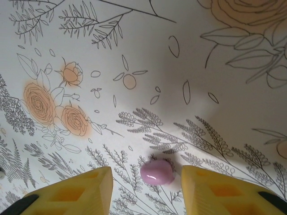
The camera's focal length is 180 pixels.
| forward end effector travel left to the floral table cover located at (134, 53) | 0.033 metres |
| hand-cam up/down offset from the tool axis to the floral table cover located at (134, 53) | 0.057 metres up |
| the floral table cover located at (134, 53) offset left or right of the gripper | 0.007 metres left |
